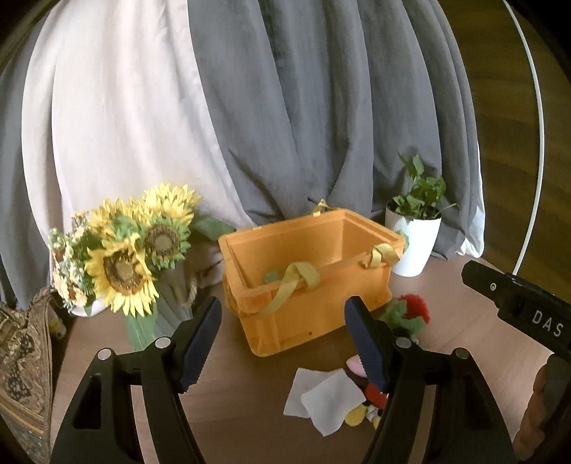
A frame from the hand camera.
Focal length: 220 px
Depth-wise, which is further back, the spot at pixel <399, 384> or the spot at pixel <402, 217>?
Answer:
The spot at pixel <402, 217>
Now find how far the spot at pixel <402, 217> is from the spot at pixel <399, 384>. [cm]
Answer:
41.8 centimeters
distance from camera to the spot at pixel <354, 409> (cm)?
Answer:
20.1 centimeters
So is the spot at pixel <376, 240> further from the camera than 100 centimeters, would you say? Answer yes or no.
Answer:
No
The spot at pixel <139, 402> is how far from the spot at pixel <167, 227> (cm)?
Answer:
28.9 centimeters
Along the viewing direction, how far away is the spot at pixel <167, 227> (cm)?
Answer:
24.5 centimeters
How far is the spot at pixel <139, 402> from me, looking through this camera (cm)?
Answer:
22.2 centimeters
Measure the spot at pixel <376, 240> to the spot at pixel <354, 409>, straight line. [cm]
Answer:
29.5 centimeters
